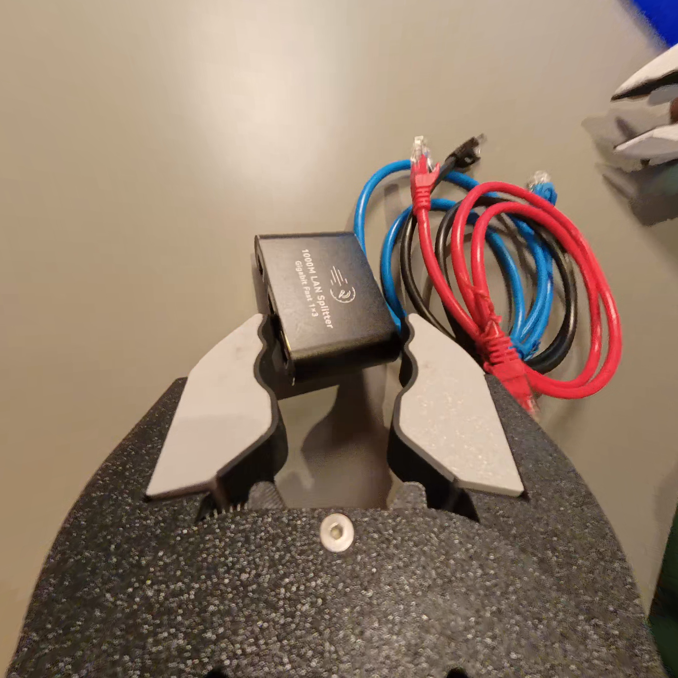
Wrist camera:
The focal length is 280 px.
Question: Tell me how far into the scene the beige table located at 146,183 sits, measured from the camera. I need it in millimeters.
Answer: 143 mm, roughly.

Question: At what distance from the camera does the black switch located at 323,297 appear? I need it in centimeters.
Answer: The black switch located at 323,297 sits about 12.6 cm away.

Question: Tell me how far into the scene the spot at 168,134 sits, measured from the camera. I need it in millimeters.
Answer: Roughly 149 mm.

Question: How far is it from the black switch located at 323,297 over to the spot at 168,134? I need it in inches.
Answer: Close to 4.8 in.

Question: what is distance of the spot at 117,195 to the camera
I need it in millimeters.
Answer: 139 mm or so.

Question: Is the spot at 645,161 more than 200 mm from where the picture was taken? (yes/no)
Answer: Yes.

